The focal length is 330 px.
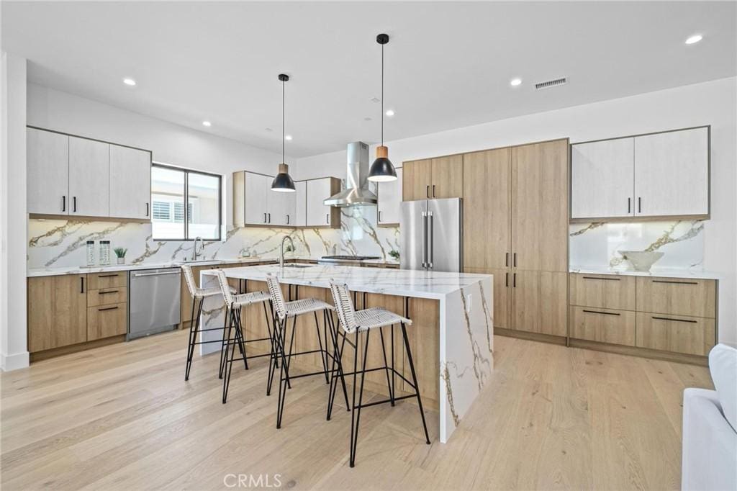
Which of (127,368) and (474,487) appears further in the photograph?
(127,368)

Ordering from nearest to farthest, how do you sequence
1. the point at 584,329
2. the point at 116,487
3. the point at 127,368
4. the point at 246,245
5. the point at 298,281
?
the point at 116,487, the point at 298,281, the point at 127,368, the point at 584,329, the point at 246,245

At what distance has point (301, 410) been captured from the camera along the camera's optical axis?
2352mm

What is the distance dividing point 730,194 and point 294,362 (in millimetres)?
4679

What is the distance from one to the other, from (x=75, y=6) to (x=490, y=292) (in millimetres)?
3829

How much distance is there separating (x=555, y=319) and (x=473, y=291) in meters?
2.00

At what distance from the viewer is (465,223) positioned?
4.49 metres

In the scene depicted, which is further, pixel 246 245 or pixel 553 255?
pixel 246 245

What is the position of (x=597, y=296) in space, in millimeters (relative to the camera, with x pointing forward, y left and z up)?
(3645, -2500, -563)

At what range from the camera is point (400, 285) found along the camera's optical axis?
232cm

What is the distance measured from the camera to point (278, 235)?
260 inches

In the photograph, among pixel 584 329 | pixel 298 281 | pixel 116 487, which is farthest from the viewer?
pixel 584 329

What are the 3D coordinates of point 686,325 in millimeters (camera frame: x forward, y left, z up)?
(3215, -3067, -768)

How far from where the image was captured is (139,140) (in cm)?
448

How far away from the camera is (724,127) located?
11.3 ft

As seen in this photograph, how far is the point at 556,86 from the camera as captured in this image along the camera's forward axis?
3590mm

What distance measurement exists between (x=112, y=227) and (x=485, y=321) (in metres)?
4.63

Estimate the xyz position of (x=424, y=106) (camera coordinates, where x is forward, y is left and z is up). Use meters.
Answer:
(4.17, -0.70, 1.74)

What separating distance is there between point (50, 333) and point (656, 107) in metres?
6.88

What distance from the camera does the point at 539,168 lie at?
397cm

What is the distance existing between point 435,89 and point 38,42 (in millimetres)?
3656

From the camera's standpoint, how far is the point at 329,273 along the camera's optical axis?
9.98ft

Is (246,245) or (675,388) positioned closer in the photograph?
(675,388)
